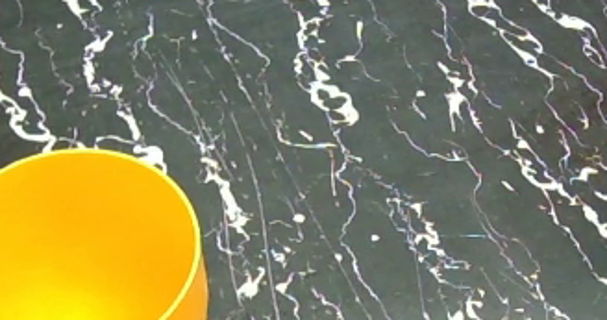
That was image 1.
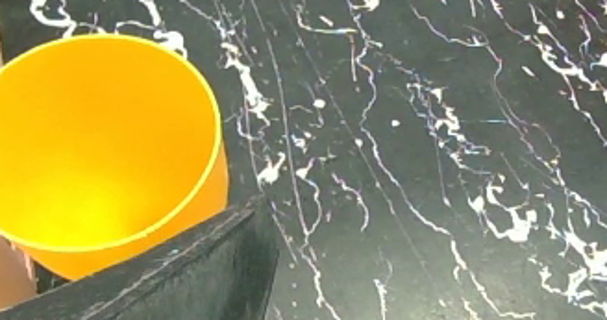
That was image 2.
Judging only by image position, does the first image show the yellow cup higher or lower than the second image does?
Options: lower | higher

lower

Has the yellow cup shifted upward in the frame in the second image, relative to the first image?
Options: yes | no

yes

